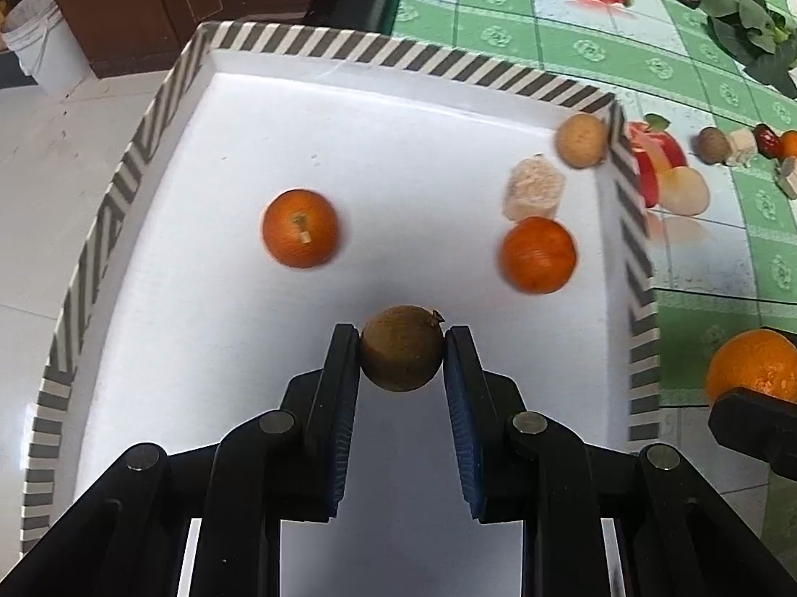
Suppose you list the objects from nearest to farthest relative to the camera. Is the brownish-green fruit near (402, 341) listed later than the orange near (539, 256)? No
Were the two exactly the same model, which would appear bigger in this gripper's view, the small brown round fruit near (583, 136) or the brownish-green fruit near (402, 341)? The brownish-green fruit
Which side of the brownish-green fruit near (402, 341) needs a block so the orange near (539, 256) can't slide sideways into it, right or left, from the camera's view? Right
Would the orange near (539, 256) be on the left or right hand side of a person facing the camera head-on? Left
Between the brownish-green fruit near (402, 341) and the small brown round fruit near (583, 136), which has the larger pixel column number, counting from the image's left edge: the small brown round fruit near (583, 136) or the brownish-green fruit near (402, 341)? The small brown round fruit
